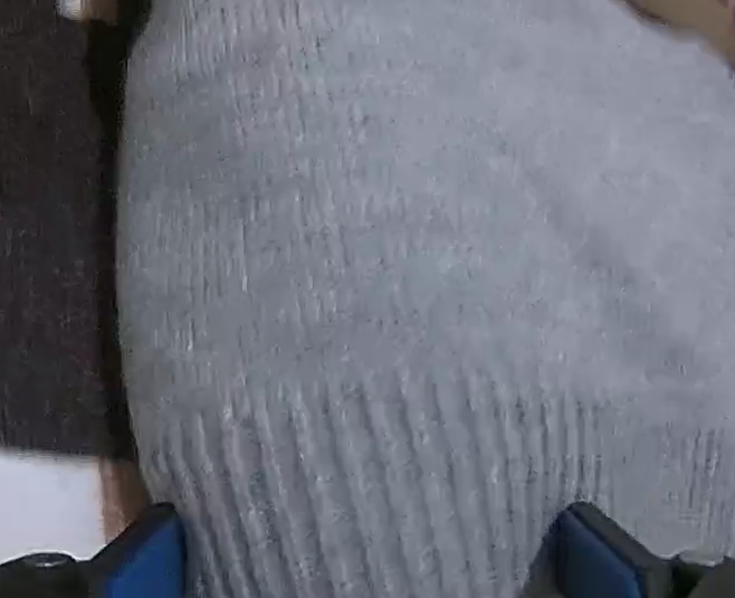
Question: what depth is the spot at column 271, row 180 at
1: 0.165 m 2: 0.352 m 3: 0.078 m
Answer: 1

Question: From the camera's point of view, is the spot at column 13, row 153 or the spot at column 68, row 472 farther away?
1: the spot at column 13, row 153 2: the spot at column 68, row 472
Answer: 1

Question: From the camera's point of view, is the spot at column 425, row 39 more than 0.4 m away?
1: No 2: Yes
Answer: 1

Question: The spot at column 292, row 235 and the spot at column 278, row 451: which one is nearer to the camera?
1: the spot at column 278, row 451 2: the spot at column 292, row 235
Answer: 1

Question: i need the depth for the spot at column 235, row 328
1: 0.045 m 2: 0.153 m 3: 0.083 m 4: 0.025 m
Answer: 2

Question: Using depth, how far is the spot at column 13, row 153 from the spot at column 292, row 235?
1: 0.093 m 2: 0.373 m 3: 0.046 m 4: 0.186 m
Answer: 1

